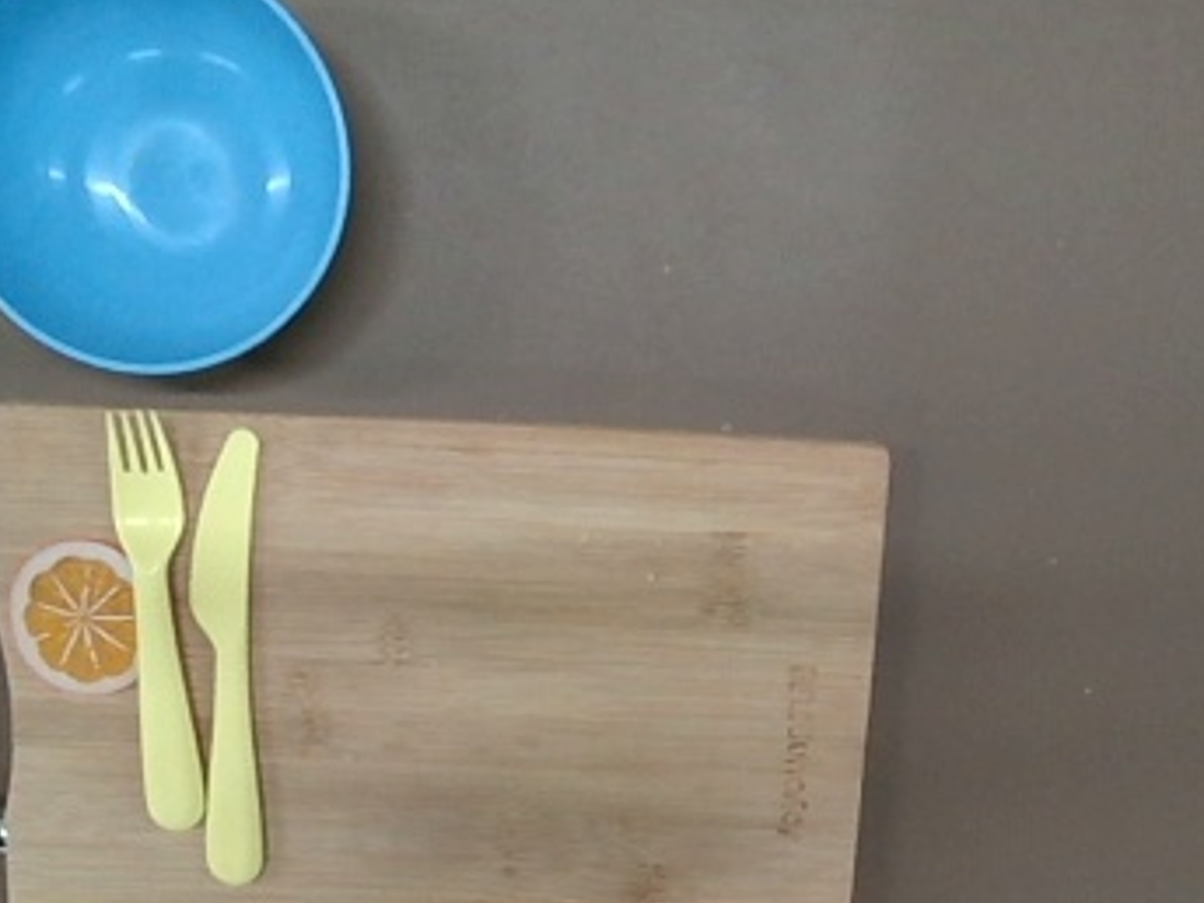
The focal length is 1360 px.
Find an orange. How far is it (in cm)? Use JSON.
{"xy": [75, 586], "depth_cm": 49.9}
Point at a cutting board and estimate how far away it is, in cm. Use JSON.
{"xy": [565, 663], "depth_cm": 51.1}
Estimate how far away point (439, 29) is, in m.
0.478
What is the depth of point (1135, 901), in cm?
54.9
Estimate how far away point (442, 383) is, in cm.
50.3
